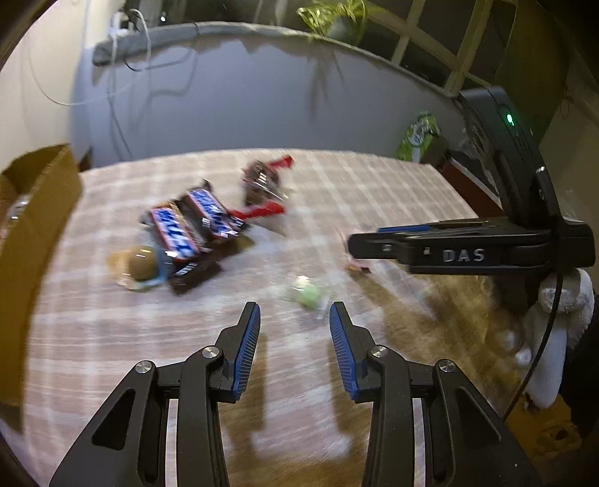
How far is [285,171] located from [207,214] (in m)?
0.127

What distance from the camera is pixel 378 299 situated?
0.178m

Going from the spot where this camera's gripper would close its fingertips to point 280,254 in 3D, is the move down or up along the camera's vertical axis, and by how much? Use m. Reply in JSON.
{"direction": "up", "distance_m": 0.031}

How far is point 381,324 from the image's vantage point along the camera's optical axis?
0.163 metres

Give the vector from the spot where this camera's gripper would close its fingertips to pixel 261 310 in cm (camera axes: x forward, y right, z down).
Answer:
(2.2, -2.3, 0.7)

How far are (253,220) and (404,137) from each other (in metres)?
0.883

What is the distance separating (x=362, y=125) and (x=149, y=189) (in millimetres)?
756

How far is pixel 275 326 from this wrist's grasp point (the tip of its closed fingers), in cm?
2.7

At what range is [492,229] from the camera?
0.081 m

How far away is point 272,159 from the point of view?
0.276m

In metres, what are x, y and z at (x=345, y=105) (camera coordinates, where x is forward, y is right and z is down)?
(0.643, 0.166, -0.472)

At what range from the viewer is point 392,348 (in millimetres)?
151

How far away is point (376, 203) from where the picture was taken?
0.266 meters

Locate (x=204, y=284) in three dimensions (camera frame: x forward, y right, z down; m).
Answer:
(0.154, -0.065, 0.026)

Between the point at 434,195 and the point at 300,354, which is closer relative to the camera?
the point at 300,354

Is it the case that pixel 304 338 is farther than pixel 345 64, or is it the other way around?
pixel 345 64

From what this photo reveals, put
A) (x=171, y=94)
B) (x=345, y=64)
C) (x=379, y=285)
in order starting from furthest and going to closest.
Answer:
(x=345, y=64), (x=171, y=94), (x=379, y=285)

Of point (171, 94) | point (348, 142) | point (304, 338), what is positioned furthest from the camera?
point (348, 142)

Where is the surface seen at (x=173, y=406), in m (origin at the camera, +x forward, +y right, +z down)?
(0.098, -0.072, 0.093)

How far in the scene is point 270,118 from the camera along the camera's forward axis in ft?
2.023

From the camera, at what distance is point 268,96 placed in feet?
1.834

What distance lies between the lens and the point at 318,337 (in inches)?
5.84

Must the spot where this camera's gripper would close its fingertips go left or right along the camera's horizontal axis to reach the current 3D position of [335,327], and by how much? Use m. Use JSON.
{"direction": "right", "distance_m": 0.019}

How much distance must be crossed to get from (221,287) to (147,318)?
5.8 centimetres

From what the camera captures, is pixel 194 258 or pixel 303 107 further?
pixel 303 107

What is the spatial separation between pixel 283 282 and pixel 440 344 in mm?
147

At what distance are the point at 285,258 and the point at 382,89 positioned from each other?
0.767 meters
